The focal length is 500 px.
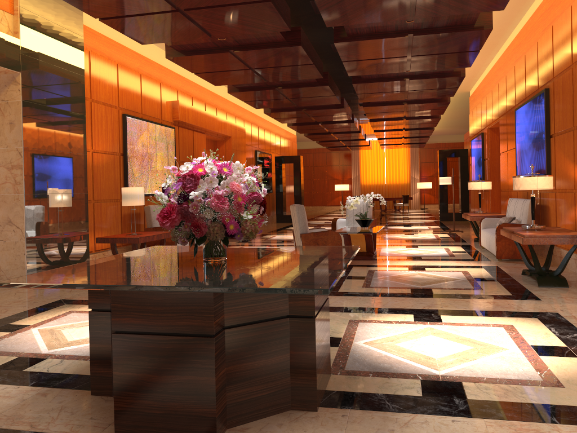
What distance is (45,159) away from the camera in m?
6.77

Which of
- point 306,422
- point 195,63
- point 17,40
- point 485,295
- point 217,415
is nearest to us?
point 217,415

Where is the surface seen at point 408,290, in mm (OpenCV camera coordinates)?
(1355, 1059, 5622)

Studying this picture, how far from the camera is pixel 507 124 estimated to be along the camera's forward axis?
33.4 feet

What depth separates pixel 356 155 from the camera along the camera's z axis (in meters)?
29.4

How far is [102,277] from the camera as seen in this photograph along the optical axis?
245 cm

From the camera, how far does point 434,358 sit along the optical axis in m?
3.35

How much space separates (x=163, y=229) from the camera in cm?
865

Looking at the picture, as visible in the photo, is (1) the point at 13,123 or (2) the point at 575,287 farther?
(1) the point at 13,123

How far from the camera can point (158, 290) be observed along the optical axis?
2.17 metres

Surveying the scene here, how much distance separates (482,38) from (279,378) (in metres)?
6.26

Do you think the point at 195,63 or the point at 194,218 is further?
the point at 195,63

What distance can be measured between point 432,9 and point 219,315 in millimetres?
5021

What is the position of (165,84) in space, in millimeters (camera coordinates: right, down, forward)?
(-2580, -2351, 10464)

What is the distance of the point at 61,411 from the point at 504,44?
35.3ft

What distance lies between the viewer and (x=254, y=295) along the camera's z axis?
2501 millimetres

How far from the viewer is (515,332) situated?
390 centimetres

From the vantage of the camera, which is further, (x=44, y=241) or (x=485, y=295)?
(x=44, y=241)

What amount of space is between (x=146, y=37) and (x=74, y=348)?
4.47m

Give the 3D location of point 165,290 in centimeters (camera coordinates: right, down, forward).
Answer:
(-53, 41, 216)

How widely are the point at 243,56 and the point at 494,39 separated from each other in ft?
18.5

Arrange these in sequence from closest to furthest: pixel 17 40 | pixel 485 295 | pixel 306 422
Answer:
pixel 306 422
pixel 485 295
pixel 17 40

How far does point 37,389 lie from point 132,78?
7100 millimetres
